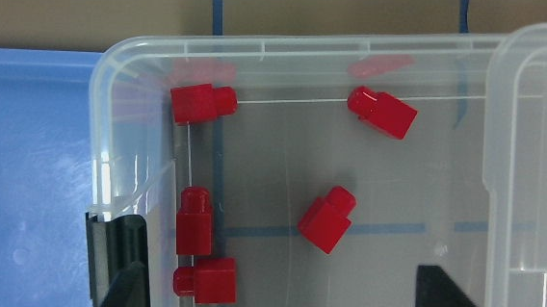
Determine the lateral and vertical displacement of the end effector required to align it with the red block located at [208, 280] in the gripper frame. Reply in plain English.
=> Along its own axes, the gripper should go toward the red block located at [208, 280] by 4.4 centimetres left and 11.2 centimetres down.
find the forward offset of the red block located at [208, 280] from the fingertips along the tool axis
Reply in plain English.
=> In the gripper's forward direction, the gap from the tips to the red block located at [208, 280] measures 21.9 centimetres.
